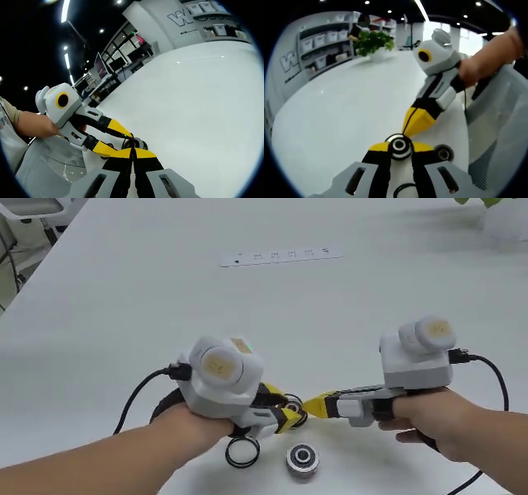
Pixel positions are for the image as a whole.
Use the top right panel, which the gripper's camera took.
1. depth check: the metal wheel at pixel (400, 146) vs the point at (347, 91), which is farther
The point at (347, 91) is further.
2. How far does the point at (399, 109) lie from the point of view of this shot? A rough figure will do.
About 22 centimetres from the camera.
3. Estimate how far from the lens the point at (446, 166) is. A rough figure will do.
5 centimetres, roughly.
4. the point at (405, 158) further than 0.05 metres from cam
Yes.
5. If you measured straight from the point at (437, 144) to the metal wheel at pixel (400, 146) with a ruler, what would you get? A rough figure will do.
It's about 7 centimetres.
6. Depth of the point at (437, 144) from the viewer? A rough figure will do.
About 14 centimetres from the camera.
